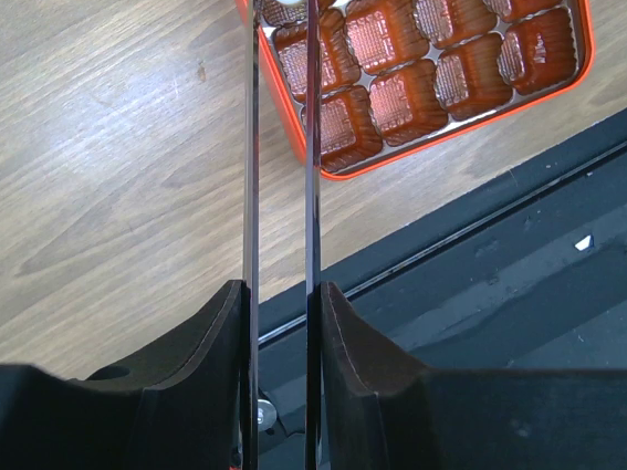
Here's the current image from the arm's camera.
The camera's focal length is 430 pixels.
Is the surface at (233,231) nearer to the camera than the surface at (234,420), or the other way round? the surface at (234,420)
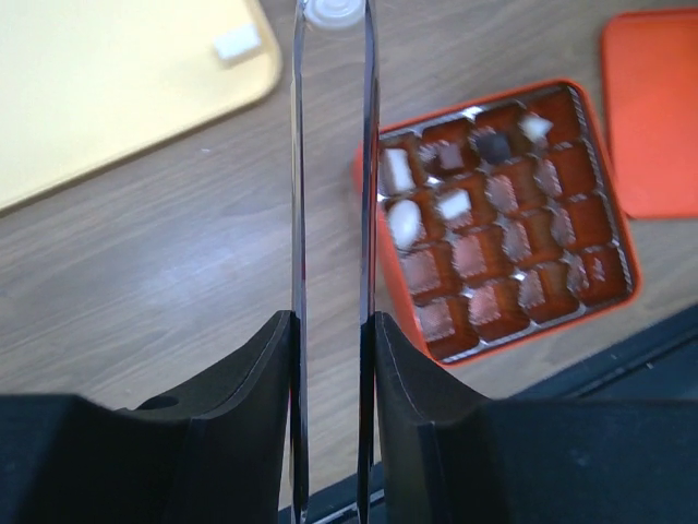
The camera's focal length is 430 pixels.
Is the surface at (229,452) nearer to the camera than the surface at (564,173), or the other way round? the surface at (229,452)
